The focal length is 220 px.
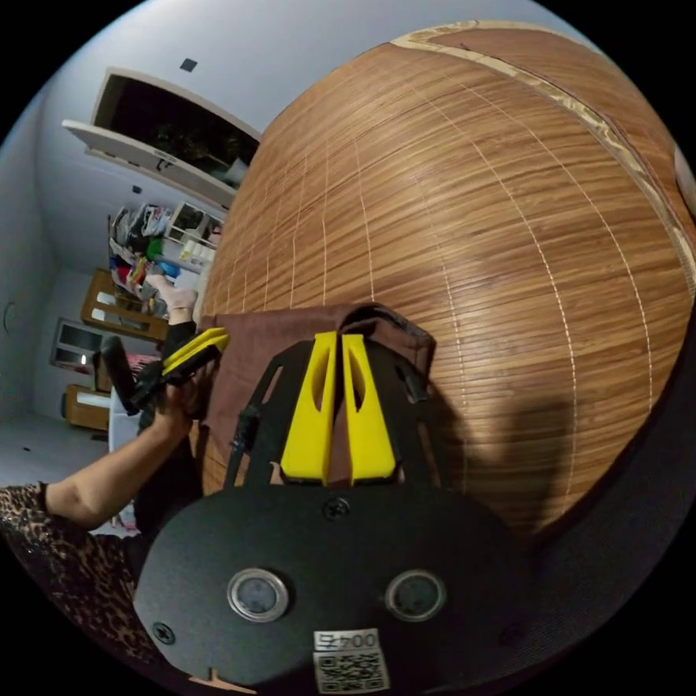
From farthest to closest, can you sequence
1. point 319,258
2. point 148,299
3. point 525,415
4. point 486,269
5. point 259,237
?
point 148,299
point 259,237
point 319,258
point 486,269
point 525,415

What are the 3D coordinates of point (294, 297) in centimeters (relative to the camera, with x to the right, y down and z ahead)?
(-7.5, -7.2, 29.6)

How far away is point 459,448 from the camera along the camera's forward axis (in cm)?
14.2

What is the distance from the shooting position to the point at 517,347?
0.128m

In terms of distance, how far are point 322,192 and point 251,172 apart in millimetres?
711

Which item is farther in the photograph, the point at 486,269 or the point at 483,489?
the point at 486,269

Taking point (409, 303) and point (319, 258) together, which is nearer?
point (409, 303)

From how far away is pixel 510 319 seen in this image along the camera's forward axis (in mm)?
133

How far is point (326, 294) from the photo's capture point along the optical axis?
0.257 metres

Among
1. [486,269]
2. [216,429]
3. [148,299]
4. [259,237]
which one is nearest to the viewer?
[486,269]

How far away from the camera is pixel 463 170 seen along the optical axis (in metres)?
0.165

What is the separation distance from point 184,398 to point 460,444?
467 mm

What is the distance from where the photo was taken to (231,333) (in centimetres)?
36.2

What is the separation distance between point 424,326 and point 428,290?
3.2cm

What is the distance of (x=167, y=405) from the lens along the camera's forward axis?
0.323 meters

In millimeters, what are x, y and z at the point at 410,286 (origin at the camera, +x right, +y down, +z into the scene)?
(57, -56, 189)

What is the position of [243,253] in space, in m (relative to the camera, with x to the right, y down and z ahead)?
(-0.252, -0.228, 0.460)

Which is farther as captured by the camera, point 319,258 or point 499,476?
point 319,258

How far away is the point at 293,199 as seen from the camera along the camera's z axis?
14.53 inches

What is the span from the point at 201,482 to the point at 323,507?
0.599 m

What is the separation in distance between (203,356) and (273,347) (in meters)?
0.173

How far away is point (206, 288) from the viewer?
59.6 centimetres

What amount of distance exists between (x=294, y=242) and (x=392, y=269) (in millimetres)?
200
